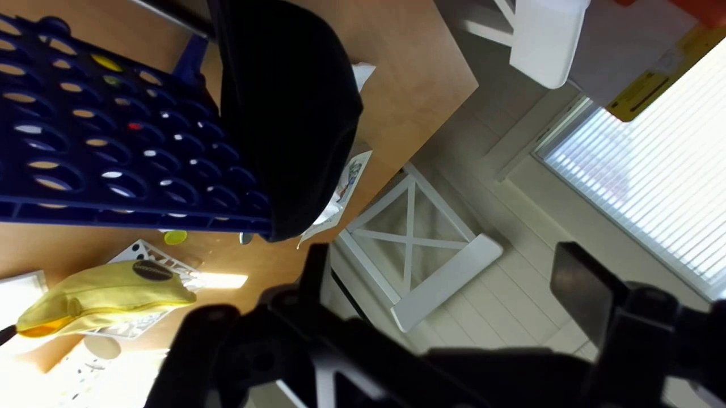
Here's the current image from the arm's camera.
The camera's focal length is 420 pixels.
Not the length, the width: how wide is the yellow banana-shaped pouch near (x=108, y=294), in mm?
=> Approx. 85 mm.
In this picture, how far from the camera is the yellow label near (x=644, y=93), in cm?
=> Approx. 127.1 cm.
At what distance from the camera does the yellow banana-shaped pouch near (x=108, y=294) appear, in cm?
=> Approx. 55.4 cm.
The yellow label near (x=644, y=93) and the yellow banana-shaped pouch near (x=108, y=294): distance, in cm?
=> Approx. 146.5 cm.
